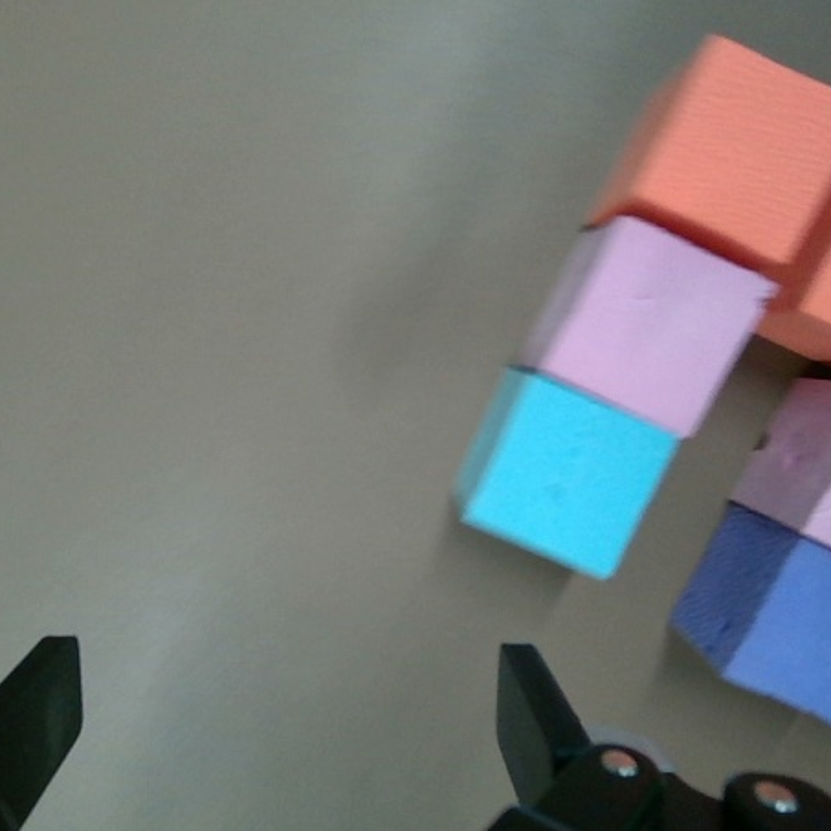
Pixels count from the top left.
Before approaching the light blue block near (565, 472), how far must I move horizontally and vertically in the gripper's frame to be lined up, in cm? Go 9.5 cm to the right and 3.1 cm up.
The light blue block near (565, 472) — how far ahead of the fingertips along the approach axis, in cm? 10.0 cm from the fingertips.
